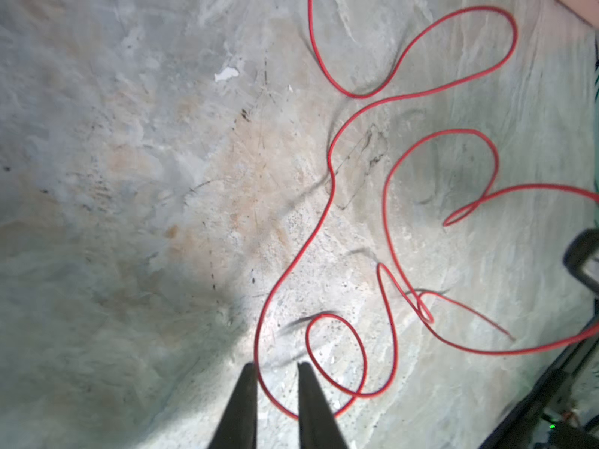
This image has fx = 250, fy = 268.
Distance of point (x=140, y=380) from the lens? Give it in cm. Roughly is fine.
About 9 cm.
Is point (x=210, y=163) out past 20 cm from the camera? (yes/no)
no
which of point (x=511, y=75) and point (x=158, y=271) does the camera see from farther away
The farther one is point (x=511, y=75).
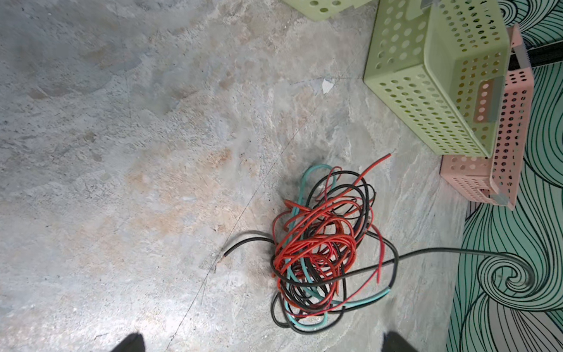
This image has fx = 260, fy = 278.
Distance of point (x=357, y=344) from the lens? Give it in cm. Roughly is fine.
About 38 cm.
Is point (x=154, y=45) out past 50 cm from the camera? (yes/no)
no
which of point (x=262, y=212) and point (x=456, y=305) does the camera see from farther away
The farther one is point (x=456, y=305).
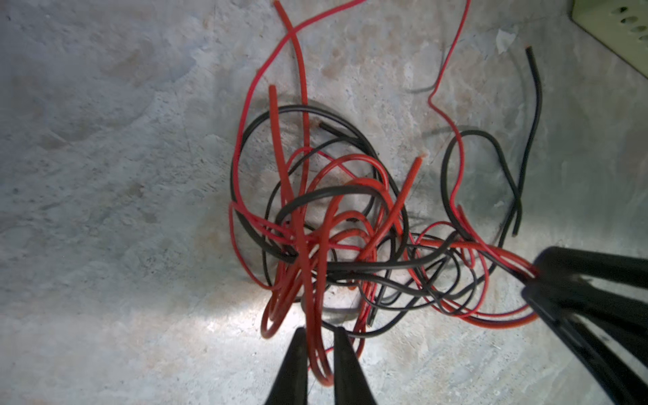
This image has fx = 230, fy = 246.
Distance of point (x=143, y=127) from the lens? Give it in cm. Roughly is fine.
About 11 cm.
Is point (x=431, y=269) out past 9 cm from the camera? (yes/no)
yes
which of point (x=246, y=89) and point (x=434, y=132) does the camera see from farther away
The farther one is point (x=434, y=132).
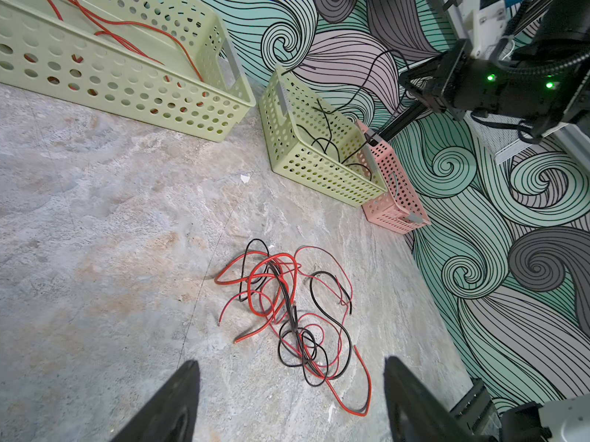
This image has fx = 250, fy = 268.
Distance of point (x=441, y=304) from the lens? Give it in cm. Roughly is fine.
About 72 cm.
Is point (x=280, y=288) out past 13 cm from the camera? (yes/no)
yes
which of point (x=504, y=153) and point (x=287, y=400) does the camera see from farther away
The farther one is point (x=504, y=153).
